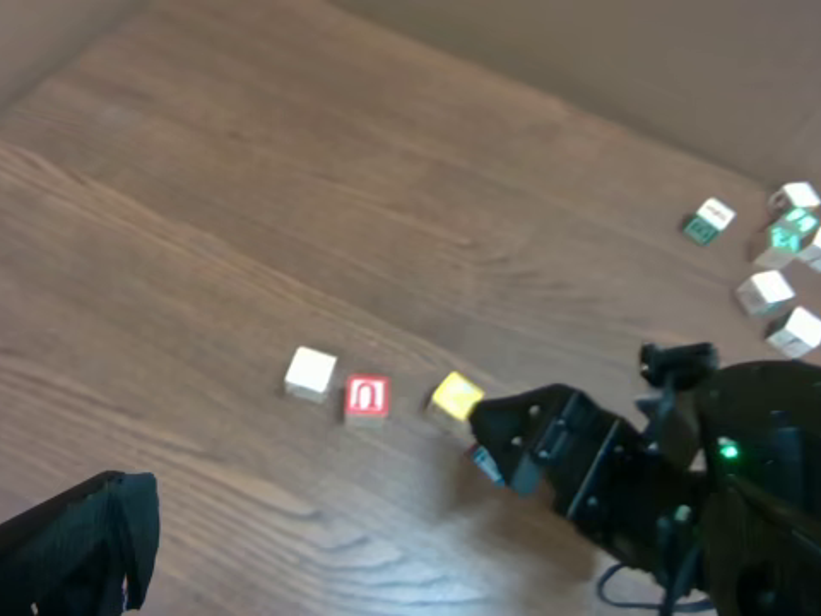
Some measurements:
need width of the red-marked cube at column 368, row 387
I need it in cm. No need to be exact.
I'd say 3 centimetres.
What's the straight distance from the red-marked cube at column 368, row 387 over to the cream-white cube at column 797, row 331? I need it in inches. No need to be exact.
It's about 15 inches.
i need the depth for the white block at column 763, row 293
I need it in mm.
The depth is 512 millimetres.
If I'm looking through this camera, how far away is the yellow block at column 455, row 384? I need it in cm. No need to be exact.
The camera is 43 centimetres from the yellow block at column 455, row 384.
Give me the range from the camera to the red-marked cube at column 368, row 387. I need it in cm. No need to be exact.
Approximately 42 centimetres.
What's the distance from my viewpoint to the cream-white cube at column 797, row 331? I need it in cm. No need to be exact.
Around 50 centimetres.
